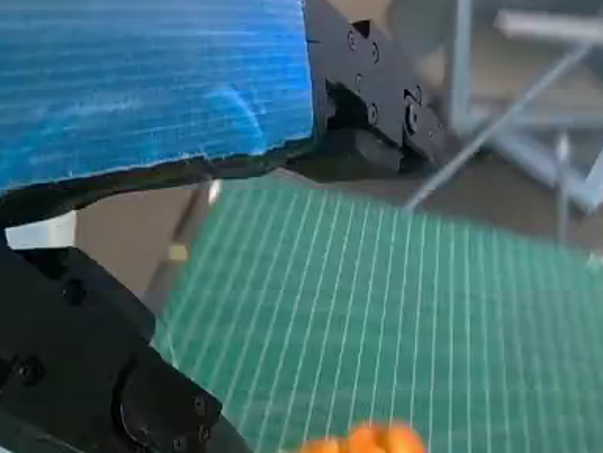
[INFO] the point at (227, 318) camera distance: 0.32 meters
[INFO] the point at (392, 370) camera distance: 0.31 meters
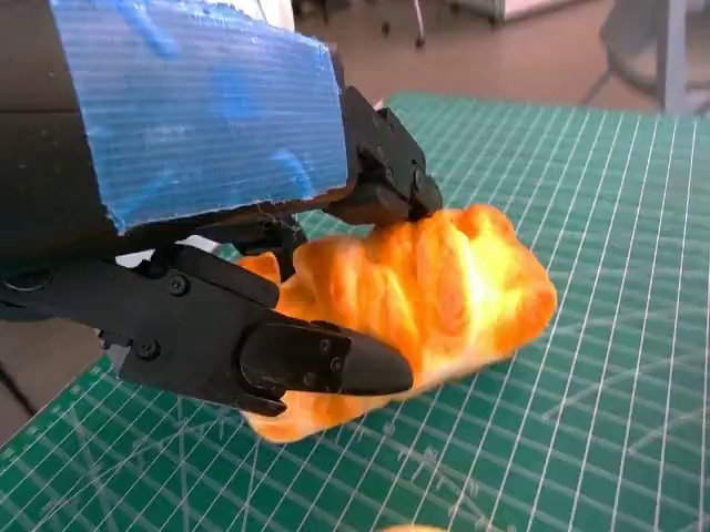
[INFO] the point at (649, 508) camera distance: 0.11 meters
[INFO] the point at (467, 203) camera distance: 0.22 meters
